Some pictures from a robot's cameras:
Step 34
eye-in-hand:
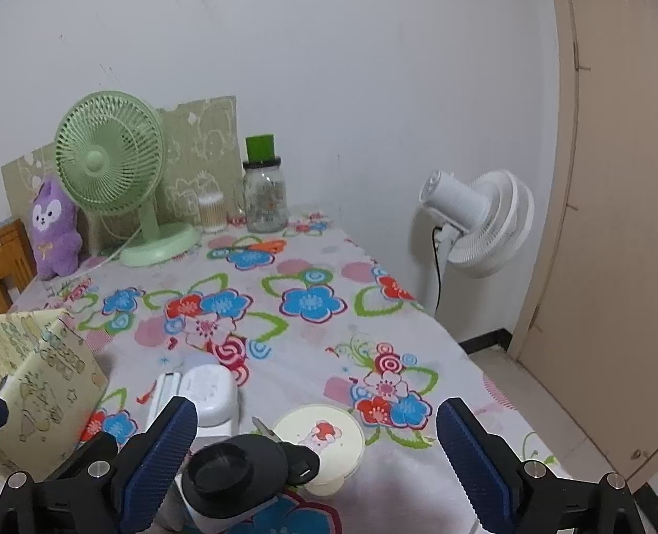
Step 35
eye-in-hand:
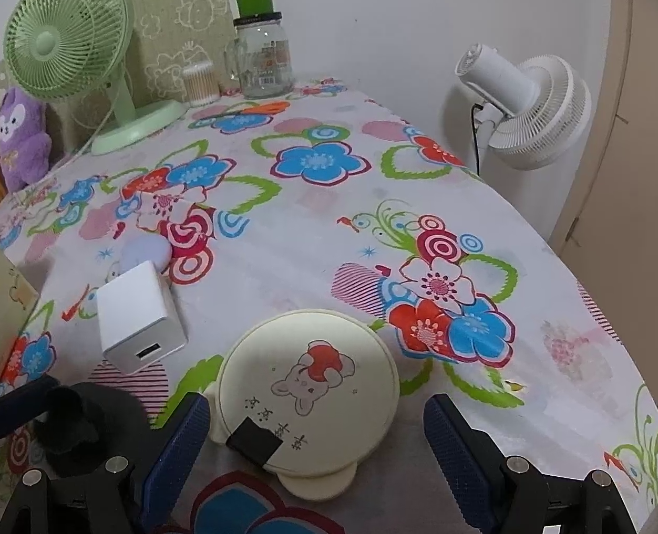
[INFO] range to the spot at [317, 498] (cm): 8.9
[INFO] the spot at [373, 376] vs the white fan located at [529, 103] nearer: spot at [373, 376]
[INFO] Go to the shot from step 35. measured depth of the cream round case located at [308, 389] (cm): 11.7
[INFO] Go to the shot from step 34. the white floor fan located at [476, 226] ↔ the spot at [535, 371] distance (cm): 86.5
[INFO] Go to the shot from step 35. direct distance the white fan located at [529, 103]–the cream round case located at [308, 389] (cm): 65.7
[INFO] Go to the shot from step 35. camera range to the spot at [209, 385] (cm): 12.7
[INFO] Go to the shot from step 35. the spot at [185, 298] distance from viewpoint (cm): 16.4
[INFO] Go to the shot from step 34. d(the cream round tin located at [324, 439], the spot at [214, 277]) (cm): 31.9
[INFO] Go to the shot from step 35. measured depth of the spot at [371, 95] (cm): 62.3
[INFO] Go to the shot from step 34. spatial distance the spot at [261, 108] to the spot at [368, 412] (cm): 63.6
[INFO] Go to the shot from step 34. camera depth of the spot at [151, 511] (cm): 5.7
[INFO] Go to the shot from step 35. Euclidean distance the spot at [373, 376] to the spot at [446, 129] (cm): 76.7
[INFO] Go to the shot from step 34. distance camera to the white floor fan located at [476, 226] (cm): 70.4
